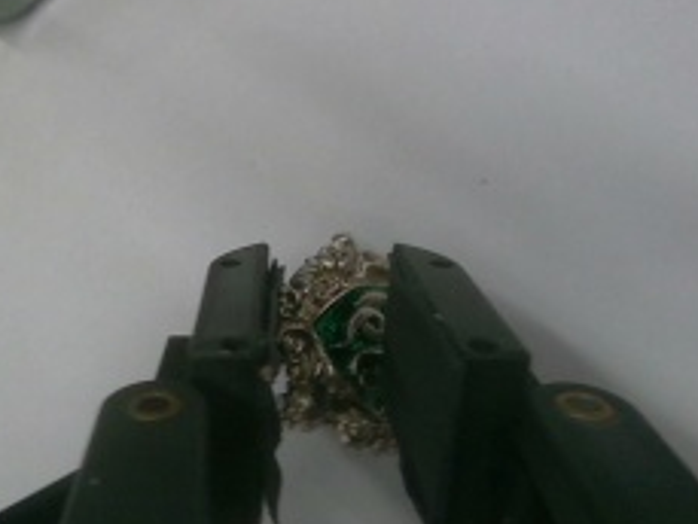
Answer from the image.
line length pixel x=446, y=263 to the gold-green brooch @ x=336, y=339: 2.1 cm.
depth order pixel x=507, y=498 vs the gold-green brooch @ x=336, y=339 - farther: The gold-green brooch @ x=336, y=339.
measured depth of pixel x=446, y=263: 9.8 cm.
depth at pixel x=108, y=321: 13.3 cm.
